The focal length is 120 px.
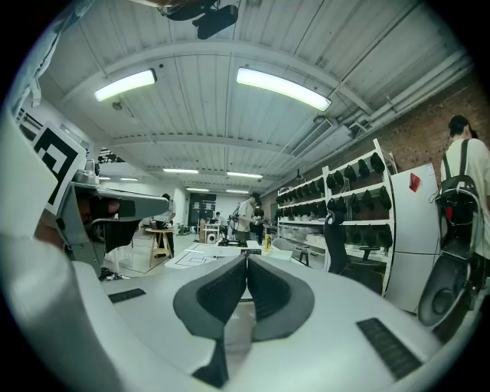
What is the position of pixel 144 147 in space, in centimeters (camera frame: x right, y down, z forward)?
(-322.4, -160.7, 274.2)

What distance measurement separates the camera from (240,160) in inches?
153.01

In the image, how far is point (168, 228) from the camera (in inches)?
85.61

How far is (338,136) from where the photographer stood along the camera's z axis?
5.810 feet

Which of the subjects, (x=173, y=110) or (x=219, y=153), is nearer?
(x=173, y=110)

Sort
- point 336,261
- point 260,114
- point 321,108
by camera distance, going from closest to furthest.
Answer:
point 336,261, point 321,108, point 260,114

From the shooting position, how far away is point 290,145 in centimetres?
288.3

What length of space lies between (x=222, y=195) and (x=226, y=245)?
5.091 m

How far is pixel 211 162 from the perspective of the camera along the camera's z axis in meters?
3.984

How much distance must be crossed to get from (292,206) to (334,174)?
1519 millimetres

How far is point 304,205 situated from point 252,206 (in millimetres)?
1200

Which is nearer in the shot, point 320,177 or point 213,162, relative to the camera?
point 320,177

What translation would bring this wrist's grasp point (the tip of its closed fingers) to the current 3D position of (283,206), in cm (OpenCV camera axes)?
(117.0, 23.1, 347.2)

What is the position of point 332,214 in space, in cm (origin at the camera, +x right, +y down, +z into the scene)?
(88.5, 16.2, 101.7)

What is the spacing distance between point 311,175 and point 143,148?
17.680 feet

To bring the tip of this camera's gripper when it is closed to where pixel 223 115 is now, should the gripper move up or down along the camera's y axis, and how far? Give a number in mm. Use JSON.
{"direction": "up", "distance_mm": 1716}

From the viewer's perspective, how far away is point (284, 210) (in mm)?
3381

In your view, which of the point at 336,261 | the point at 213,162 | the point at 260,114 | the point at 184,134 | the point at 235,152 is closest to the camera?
the point at 336,261

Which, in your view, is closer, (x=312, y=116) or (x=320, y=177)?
(x=312, y=116)

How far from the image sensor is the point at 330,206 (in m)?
1.666

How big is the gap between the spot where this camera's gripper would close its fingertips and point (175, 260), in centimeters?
76.8

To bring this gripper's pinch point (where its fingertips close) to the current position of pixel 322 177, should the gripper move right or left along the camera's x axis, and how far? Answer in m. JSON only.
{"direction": "right", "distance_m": 1.470}

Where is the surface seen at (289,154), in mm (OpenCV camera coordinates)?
(1188, -1210, 2938)

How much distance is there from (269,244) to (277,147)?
2.693m

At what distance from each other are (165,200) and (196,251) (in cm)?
85.1

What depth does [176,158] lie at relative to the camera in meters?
3.660

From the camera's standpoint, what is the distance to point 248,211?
2.379 m
